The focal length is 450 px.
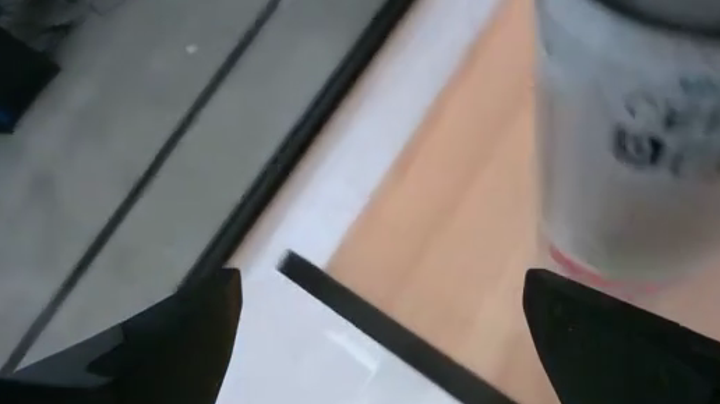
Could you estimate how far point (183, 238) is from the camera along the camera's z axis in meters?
1.571

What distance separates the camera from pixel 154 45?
6.812 ft

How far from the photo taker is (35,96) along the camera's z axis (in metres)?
2.247

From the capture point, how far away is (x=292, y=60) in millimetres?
1727

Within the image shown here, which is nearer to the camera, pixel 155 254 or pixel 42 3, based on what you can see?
pixel 155 254

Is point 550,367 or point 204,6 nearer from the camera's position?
point 550,367

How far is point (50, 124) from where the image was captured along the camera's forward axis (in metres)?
2.118

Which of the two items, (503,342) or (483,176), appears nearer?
(503,342)

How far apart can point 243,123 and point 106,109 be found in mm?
806

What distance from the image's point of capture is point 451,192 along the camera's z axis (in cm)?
22.2

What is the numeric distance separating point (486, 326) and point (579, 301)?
0.367ft

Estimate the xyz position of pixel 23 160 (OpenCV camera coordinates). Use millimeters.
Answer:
(-1628, -199, 2083)

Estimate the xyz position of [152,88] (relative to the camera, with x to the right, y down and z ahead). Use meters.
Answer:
(-0.920, -0.504, 1.955)

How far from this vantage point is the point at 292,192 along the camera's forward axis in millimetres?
438

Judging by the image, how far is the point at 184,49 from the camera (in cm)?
198.8

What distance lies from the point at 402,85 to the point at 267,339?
269 mm

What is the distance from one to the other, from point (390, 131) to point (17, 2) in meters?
2.870
